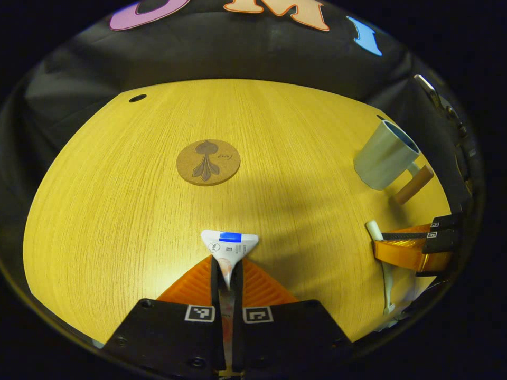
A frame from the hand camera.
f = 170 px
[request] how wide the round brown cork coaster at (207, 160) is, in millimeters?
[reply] 84 millimeters.
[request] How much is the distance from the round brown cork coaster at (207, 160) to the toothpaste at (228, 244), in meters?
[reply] 0.130 meters.
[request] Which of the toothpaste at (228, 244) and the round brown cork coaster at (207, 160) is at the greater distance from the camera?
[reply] The round brown cork coaster.
